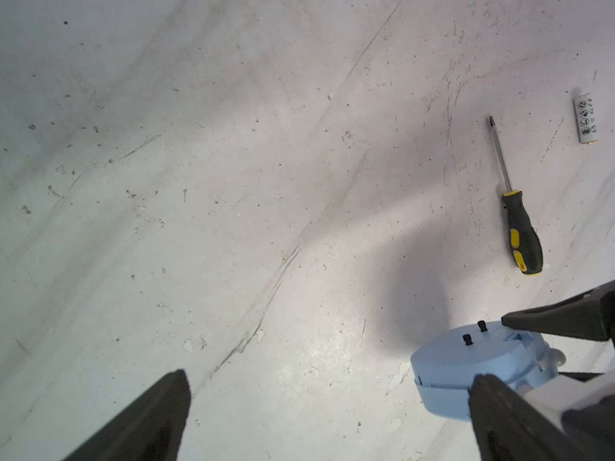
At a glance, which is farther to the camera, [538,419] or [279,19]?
[279,19]

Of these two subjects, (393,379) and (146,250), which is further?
(393,379)

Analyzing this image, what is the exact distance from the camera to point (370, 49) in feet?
0.818

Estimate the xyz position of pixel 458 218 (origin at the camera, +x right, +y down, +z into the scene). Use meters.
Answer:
(0.151, -0.012, 0.282)

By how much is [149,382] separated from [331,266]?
16.6 centimetres

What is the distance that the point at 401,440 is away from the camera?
0.963 feet

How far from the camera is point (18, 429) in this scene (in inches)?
9.15

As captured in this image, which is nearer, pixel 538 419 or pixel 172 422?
pixel 538 419

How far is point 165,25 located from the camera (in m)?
0.221

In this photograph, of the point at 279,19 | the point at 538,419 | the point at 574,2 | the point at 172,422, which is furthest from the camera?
the point at 574,2

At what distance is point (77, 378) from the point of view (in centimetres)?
23.6

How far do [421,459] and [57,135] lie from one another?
41.4 cm

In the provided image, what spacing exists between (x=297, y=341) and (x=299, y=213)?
106 mm

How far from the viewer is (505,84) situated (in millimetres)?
277

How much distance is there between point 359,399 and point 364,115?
0.247 m

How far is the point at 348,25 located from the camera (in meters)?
0.244

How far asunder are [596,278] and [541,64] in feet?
0.798

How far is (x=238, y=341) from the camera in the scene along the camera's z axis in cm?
25.4

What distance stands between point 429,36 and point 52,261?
1.139 ft

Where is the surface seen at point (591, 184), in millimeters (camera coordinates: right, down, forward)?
(328, -50, 309)

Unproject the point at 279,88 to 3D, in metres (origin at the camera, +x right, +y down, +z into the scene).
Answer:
(-0.022, -0.108, 0.239)

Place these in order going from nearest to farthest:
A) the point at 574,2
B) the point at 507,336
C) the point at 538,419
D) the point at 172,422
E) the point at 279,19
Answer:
the point at 538,419 → the point at 172,422 → the point at 507,336 → the point at 279,19 → the point at 574,2

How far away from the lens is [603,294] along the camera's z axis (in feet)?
0.527
